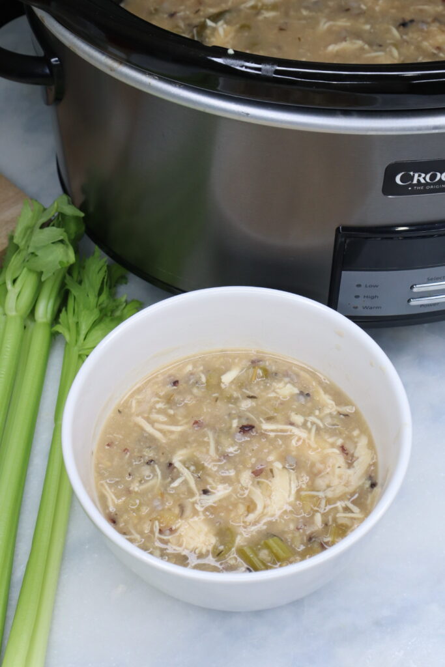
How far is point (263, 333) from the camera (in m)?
0.748
